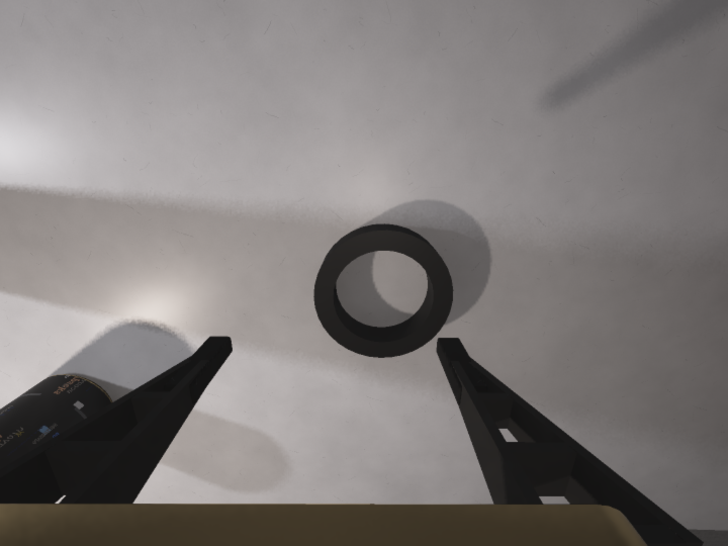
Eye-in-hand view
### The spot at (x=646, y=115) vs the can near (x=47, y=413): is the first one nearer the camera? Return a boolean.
true

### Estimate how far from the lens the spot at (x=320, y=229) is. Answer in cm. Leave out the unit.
24.3

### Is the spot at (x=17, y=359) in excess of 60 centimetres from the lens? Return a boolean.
false

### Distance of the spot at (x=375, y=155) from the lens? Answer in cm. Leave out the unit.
22.4

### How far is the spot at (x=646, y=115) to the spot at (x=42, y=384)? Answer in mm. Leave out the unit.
523

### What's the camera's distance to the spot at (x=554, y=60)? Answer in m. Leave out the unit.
0.203

